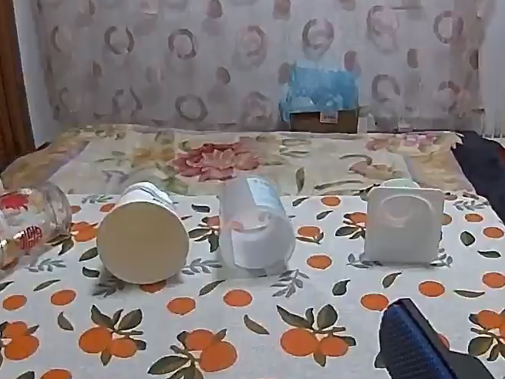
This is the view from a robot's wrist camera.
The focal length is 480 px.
Would a gripper nudging the paper cup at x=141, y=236 straight to the image's vertical midline push it right or left? right
Should someone behind the camera, looking the same way, grab the paper cup with their left or right hand if they want to reach across their body? right
